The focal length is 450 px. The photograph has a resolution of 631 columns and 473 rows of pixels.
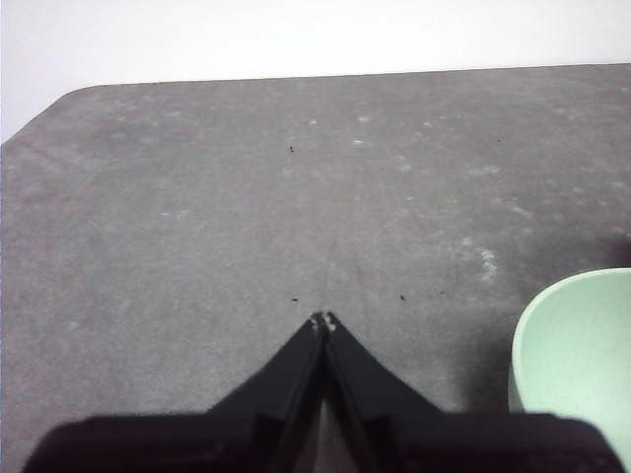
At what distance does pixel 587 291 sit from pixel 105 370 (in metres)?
0.261

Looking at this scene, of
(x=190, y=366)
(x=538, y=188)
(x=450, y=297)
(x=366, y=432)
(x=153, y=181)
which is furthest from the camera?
(x=153, y=181)

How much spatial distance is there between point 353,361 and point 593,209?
0.373 metres

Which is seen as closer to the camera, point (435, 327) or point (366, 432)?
point (366, 432)

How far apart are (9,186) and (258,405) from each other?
48.1 centimetres

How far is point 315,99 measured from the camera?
25.25 inches

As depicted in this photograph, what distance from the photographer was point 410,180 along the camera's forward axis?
1.441ft

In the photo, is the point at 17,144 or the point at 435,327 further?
the point at 17,144

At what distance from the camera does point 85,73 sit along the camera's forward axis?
70.8 centimetres

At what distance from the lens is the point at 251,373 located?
0.843ft

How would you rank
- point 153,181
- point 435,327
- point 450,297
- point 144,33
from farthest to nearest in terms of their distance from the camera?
point 144,33 → point 153,181 → point 450,297 → point 435,327

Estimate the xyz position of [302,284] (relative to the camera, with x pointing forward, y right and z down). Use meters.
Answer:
(0.319, -0.015, 0.034)

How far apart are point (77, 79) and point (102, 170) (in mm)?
340

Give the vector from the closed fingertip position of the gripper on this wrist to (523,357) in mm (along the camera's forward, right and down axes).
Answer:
(48, 80, 21)

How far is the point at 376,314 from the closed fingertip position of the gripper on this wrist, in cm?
16.7

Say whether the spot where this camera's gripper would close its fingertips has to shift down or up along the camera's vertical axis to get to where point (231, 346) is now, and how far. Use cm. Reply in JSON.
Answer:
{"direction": "down", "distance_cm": 4.0}

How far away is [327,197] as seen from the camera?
416mm

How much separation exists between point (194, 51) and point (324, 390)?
69.9 centimetres

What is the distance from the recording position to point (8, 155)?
0.510 m

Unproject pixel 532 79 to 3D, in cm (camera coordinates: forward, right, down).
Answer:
(68.3, 31.8, -24.0)

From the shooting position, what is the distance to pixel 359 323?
0.944 ft

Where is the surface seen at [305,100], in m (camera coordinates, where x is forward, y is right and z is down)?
(0.639, -0.025, -0.196)

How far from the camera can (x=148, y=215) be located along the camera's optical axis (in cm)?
39.9

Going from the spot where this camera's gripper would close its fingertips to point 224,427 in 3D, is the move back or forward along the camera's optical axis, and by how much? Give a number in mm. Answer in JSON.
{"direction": "back", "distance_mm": 77}

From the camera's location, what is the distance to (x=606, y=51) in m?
0.741

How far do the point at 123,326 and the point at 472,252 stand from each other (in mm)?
254

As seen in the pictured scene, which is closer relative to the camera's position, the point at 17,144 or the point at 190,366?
the point at 190,366
